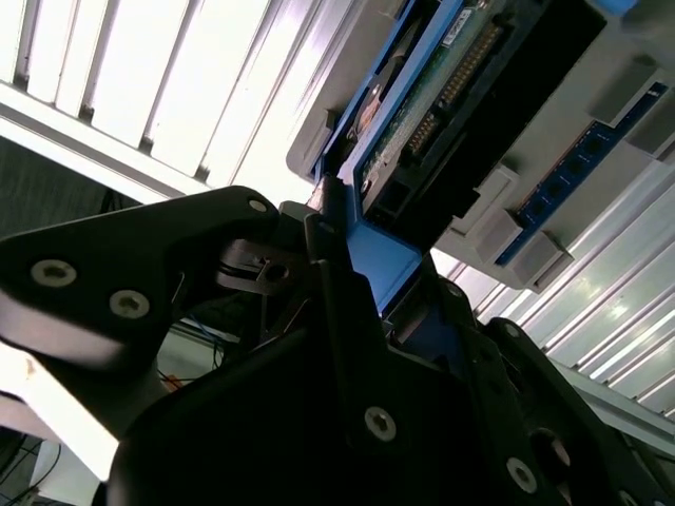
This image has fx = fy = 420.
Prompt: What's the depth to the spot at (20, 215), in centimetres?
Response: Roughly 117.5 centimetres.

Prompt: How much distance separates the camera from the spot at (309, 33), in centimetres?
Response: Maybe 23.8 centimetres.

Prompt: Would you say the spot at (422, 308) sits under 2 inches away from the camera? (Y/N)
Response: N

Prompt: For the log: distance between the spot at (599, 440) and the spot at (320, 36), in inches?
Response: Just about 9.1 inches.

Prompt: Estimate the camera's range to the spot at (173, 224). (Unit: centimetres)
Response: Around 9.0 centimetres.

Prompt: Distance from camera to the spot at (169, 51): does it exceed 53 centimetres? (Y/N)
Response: N

